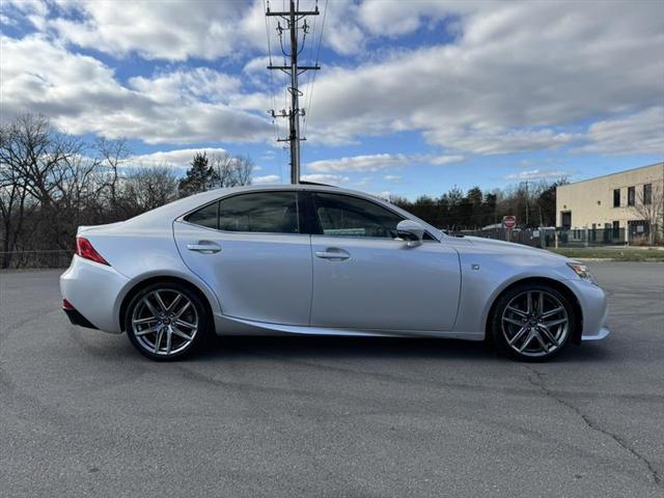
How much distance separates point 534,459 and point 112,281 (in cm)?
367

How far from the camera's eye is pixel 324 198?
4.91 meters

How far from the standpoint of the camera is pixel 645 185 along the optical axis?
169ft

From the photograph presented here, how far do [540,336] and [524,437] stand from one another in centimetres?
170

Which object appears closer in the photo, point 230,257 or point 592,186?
point 230,257

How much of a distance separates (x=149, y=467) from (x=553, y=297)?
364 cm

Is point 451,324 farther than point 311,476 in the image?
Yes

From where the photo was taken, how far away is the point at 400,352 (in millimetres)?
5082

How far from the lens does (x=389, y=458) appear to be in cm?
293

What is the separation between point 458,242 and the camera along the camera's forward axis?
4.82 m

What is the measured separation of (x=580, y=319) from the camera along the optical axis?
15.4ft

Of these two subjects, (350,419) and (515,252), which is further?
(515,252)

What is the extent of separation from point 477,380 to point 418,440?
1296mm

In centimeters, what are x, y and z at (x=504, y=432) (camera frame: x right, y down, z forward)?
(111, 117, 327)

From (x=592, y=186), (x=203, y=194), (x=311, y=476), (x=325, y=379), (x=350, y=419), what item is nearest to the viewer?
(x=311, y=476)

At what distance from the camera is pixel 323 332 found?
466 centimetres

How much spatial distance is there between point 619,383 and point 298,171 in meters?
25.3

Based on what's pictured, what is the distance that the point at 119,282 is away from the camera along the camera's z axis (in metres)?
4.59

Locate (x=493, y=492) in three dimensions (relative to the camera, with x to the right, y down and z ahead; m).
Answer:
(0.81, 1.23, 2.58)

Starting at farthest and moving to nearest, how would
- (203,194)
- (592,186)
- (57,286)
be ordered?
(592,186) → (57,286) → (203,194)

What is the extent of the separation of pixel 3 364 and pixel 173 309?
65.5 inches

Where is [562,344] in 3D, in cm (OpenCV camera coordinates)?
(213, 88, 471)

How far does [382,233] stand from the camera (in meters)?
4.76
